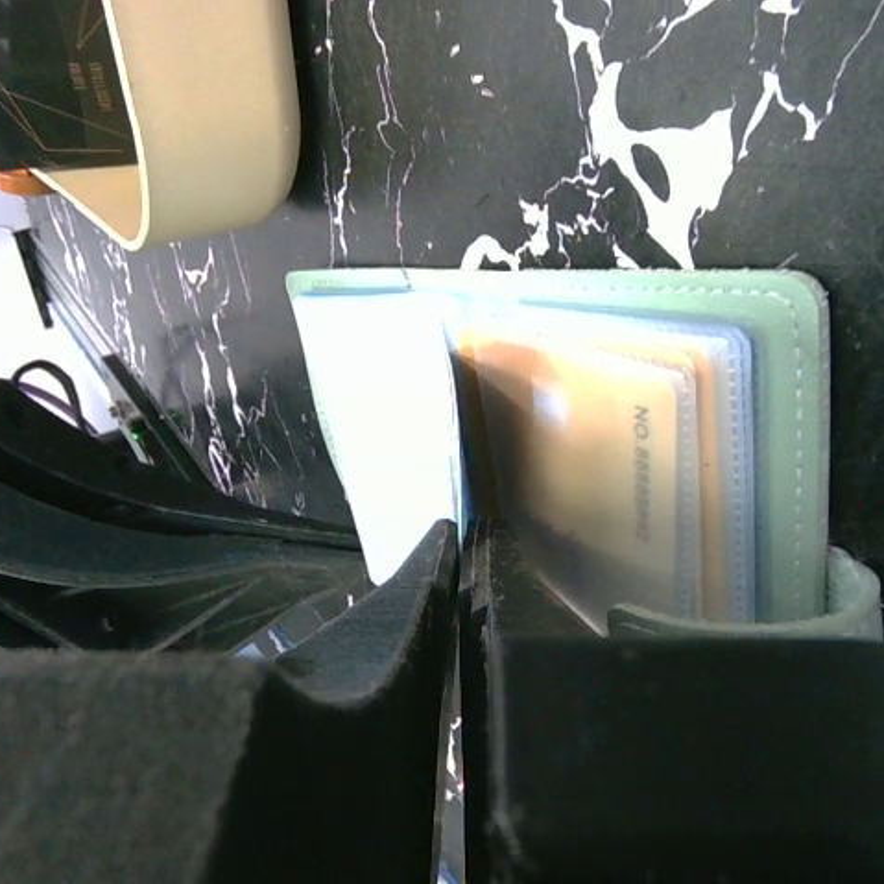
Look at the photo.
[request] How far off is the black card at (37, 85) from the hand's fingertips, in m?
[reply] approx. 0.214 m
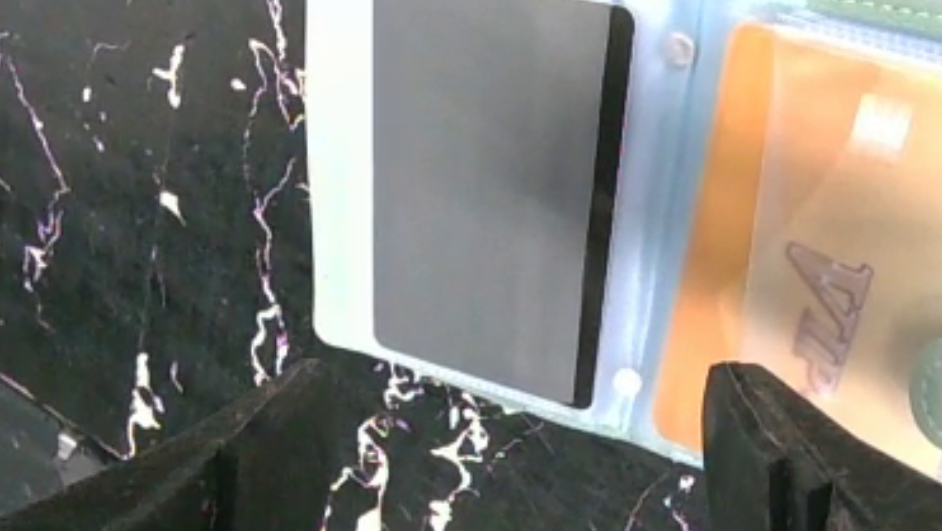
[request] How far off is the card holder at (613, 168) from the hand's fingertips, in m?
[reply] approx. 0.055 m
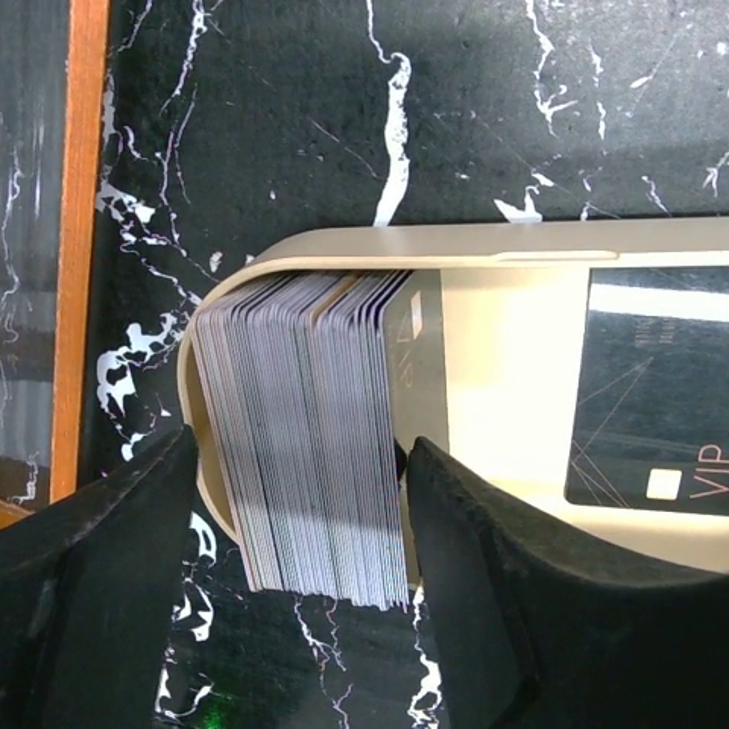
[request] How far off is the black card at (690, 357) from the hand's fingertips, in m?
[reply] approx. 0.112 m
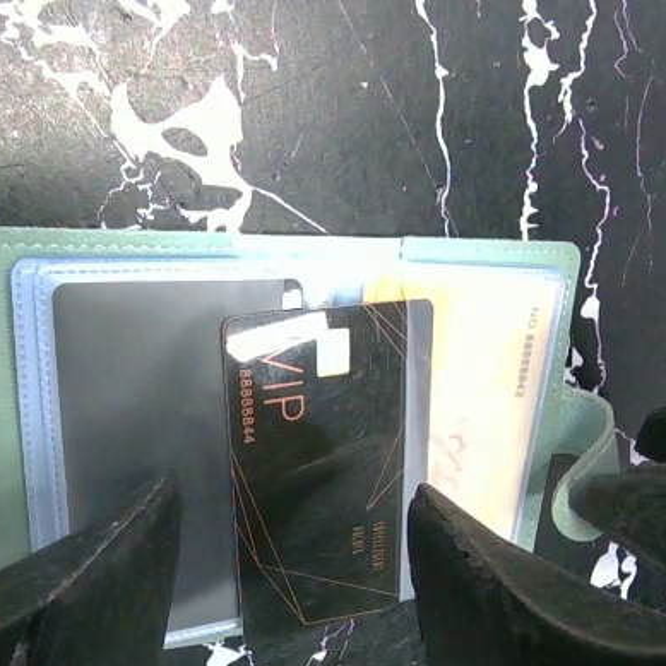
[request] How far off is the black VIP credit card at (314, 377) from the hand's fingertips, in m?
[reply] approx. 0.029 m
